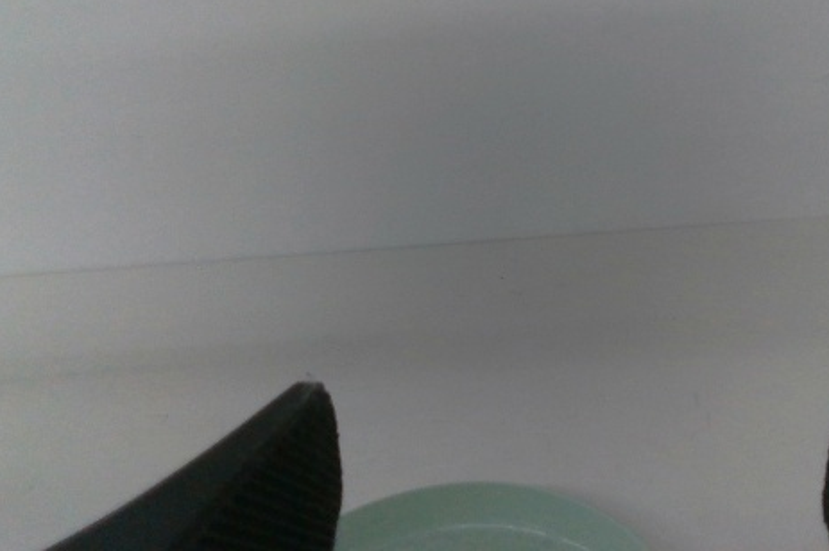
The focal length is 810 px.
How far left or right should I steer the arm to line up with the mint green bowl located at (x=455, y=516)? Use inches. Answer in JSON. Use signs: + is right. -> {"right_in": -1.7}
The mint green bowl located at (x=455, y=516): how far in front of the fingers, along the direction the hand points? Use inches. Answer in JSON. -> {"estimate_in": 7.6}
